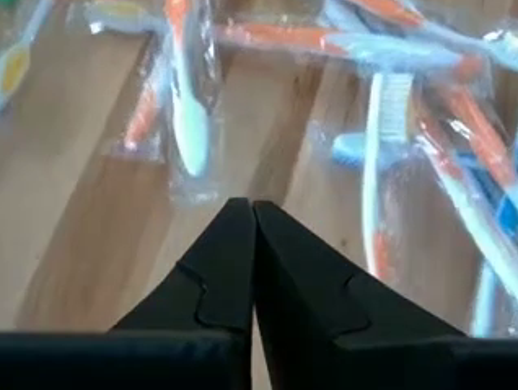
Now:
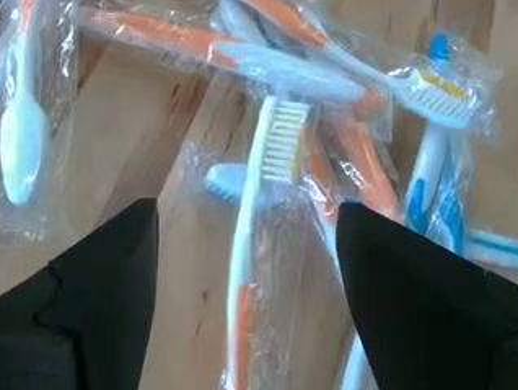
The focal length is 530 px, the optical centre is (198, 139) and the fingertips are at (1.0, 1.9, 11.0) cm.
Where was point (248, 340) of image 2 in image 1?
[387, 270]
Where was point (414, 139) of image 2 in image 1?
out of view
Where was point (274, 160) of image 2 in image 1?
[389, 124]
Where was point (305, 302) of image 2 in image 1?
[433, 237]
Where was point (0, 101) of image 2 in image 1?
[170, 104]
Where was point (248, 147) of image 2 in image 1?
[365, 116]
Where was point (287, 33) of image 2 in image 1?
[385, 19]
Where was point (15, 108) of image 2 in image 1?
[182, 108]
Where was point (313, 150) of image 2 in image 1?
[422, 113]
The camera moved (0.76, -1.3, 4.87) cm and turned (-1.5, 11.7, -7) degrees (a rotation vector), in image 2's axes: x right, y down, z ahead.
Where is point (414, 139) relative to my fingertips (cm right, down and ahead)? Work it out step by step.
Match in image 1: out of view, so can't triangulate
Depth ≈ 22.3 cm
Right of the camera = (x - centre x) · depth / focal length = (414 - 198) · 22.3 / 530 = 9.1 cm
Down from the camera = (y - centre y) · depth / focal length = (139 - 139) · 22.3 / 530 = 0.0 cm
Offset = (right, down, depth) - fingertips = (9.1, 0.0, 22.3) - (1.0, 1.9, 11.0) = (8.1, -1.9, 11.3) cm
Would the fingertips close on that exact spot? no
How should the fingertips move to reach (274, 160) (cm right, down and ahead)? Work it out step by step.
Match in image 1: (389, 124)
Lens distortion: small
Without the rotation = (389, 124) rotated by (1.5, -11.7, 7) degrees = (275, 127)
Shift in y = 127 - 160 = -33 px
Pixels from centre = 127 - 139 = -12 px
Depth = (focal length · move down - pixels from centre · move ahead) / shift = (530 · (-1.3) - (-12) · 4.87) / (-33) = (-689 - (-58.44)) / (-33) = -630.56 / (-33) = 19.1 cm
Right of the camera = (x - centre x) · depth / focal length = (274 - 198) · 19.1 / 530 = 2.7 cm
Down from the camera = (y - centre y) · depth / focal length = (160 - 139) · 19.1 / 530 = 0.8 cm
Offset = (right, down, depth) - fingertips = (2.7, 0.8, 19.1) - (1.0, 1.9, 11.0) = (1.7, -1.1, 8.1) cm
Would the fingertips close on that exact spot? no
